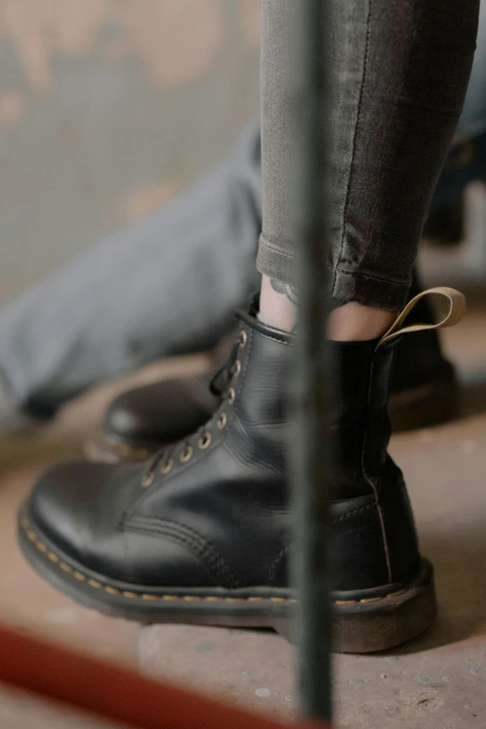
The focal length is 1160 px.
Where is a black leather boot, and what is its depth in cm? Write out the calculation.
Position in the image: (240, 514)
Edge pixels: (22, 539), (405, 492)
Apparent size = sqrt((405 - 22)^2 + (539 - 492)^2) = 386 px
True size: about 26.2 cm
Depth = focal length * true size / apparent size = 1160 * 26.2 / 386 = 78.7 cm
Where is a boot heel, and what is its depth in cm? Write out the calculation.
Position in the image: (380, 617)
Edge pixels: (290, 641), (434, 600)
Apparent size = sqrt((434 - 290)^2 + (641 - 600)^2) = 150 px
True size: about 9.8 cm
Depth = focal length * true size / apparent size = 1160 * 9.8 / 150 = 75.8 cm
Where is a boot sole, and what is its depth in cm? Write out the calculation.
Position in the image: (242, 605)
Edge pixels: (30, 563), (432, 622)
Apparent size = sqrt((432 - 30)^2 + (622 - 563)^2) = 406 px
True size: about 27.8 cm
Depth = focal length * true size / apparent size = 1160 * 27.8 / 406 = 79.4 cm
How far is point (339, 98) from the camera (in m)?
0.682
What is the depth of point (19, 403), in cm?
115.5
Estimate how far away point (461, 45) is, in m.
0.679
